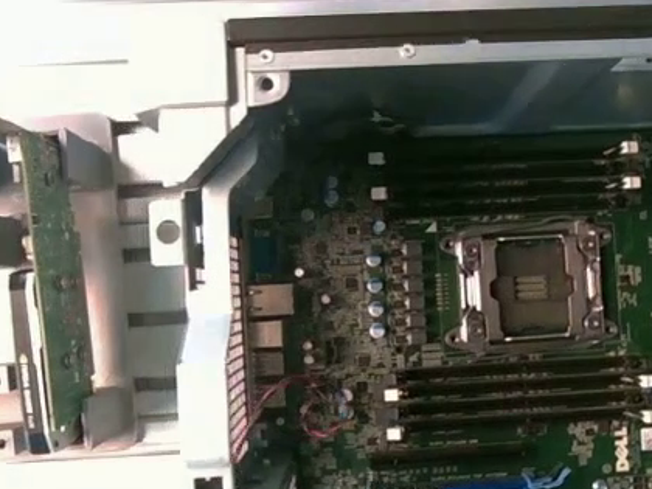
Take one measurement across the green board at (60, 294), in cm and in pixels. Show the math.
Physical size ≈ 16.4 cm
Edge pixels: (44, 133), (75, 442)
Apparent size = √((75 − 44)² + (442 − 133)²) = 311 px
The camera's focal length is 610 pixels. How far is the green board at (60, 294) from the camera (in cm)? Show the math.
Depth = focal length × physical size / apparent size = 610 × 16.4 / 311 = 32.2 cm
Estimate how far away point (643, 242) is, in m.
0.368
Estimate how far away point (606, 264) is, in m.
0.367
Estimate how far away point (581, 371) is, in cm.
36.2
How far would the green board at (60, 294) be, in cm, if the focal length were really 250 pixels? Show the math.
Depth = focal length × physical size / apparent size = 250 × 16.4 / 311 = 13.2 cm
